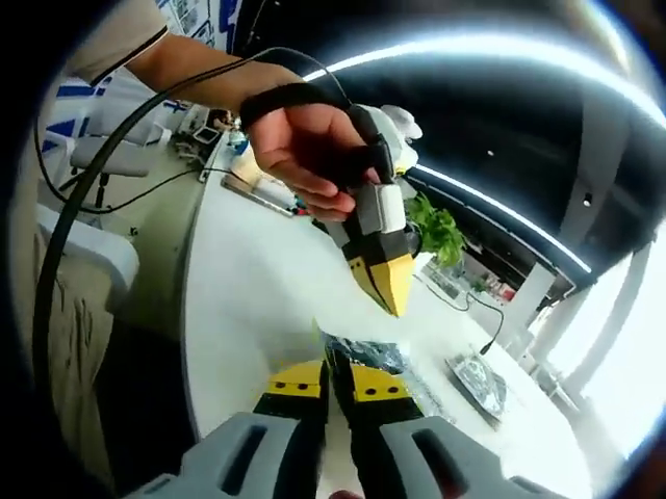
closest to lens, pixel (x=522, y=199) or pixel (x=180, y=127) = Pixel (x=180, y=127).
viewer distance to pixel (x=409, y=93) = 8 ft.
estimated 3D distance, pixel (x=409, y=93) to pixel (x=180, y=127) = 11 ft.
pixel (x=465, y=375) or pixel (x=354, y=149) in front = Pixel (x=354, y=149).
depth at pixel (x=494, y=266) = 14 ft.
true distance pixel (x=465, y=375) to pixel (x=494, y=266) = 17 ft.
